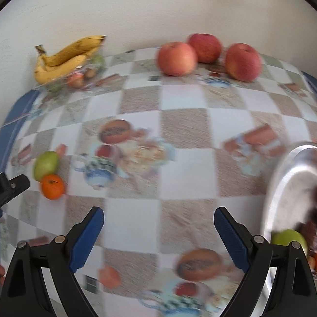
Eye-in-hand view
Q: Where along the depth axis is the silver plate near (281, 185), counting from the camera? A rough figure will do. Tell me briefly.
A: Roughly 5 inches from the viewpoint.
Q: From where the camera stands, is the spot at pixel (77, 115) or the spot at pixel (191, 245) closer? Answer in a sentence.
A: It looks like the spot at pixel (191, 245) is nearer.
Q: Please verify whether the lens is less than 20 inches from the spot at pixel (142, 70). True or false?
A: true
